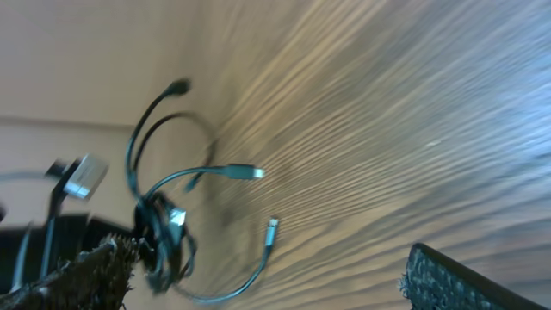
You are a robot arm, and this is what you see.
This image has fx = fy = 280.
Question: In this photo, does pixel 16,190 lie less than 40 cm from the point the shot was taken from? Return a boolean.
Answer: false

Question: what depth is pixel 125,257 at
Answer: 8.9 cm

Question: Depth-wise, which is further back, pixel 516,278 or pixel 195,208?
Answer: pixel 195,208

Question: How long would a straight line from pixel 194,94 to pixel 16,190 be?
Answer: 79.0 cm

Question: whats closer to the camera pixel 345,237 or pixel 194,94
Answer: pixel 345,237

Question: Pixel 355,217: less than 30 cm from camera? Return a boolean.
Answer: true

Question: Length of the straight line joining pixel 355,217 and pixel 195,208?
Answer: 33.1 cm

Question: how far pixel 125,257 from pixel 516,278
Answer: 15.6 cm

